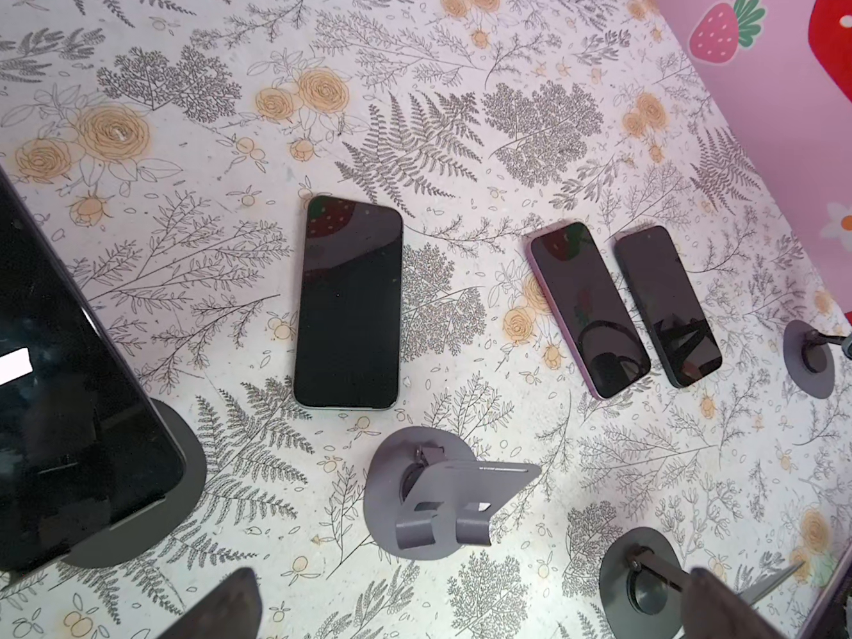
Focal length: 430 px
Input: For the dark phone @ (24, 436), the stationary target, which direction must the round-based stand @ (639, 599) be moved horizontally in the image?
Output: left
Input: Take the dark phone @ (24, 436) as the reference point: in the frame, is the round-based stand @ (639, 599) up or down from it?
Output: down
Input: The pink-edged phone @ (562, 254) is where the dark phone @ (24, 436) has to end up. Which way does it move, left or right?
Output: right
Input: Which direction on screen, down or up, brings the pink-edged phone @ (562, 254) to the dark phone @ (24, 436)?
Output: down
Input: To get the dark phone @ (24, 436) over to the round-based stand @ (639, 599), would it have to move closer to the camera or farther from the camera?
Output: farther
